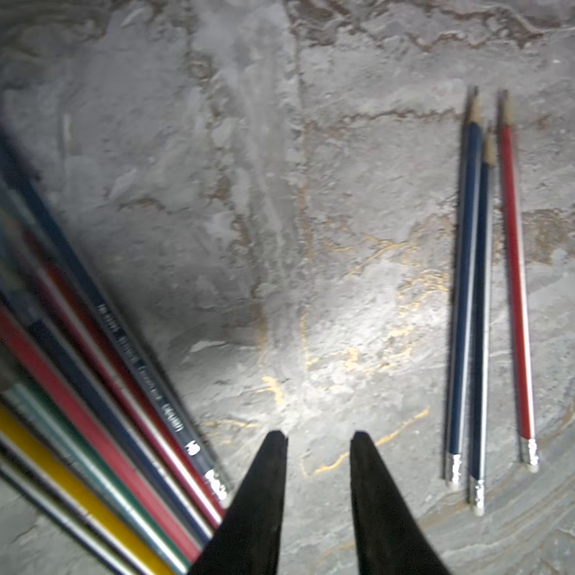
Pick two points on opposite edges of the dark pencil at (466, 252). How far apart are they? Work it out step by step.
Real size ≈ 18.9 cm
Opposite edges: (453, 488), (476, 89)
Size in pixels = √((476 - 453)² + (488 - 89)²) = 400 px
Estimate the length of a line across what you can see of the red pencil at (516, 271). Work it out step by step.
Real size ≈ 18.2 cm
Opposite edges: (503, 92), (531, 470)
Size in pixels = √((531 - 503)² + (470 - 92)²) = 379 px
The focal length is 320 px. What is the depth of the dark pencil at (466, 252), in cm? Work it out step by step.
Depth = focal length × real size / size in pixels = 320 × 18.9 / 400 = 15.1 cm
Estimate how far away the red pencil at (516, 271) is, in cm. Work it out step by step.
Depth = focal length × real size / size in pixels = 320 × 18.2 / 379 = 15.4 cm
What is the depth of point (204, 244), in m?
0.135
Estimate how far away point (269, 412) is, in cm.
14.8
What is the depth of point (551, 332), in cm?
17.2
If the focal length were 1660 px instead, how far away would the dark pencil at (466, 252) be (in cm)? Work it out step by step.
Depth = focal length × real size / size in pixels = 1660 × 18.9 / 400 = 78.4 cm
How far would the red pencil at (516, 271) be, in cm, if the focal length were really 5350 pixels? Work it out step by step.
Depth = focal length × real size / size in pixels = 5350 × 18.2 / 379 = 256.9 cm
